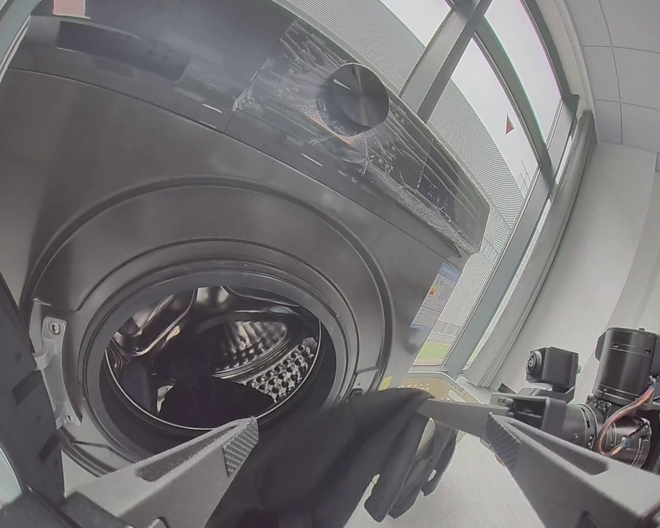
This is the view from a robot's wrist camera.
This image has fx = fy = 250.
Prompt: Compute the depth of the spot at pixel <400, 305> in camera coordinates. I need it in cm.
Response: 32.3 cm.

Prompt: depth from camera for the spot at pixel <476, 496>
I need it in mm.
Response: 609 mm.

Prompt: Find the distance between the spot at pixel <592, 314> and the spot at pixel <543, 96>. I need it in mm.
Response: 1822 mm.

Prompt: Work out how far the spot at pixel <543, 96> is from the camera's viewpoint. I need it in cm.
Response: 130.9 cm.

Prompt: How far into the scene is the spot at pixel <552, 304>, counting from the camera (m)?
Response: 1.559 m.

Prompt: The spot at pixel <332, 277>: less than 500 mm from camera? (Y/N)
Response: Y.

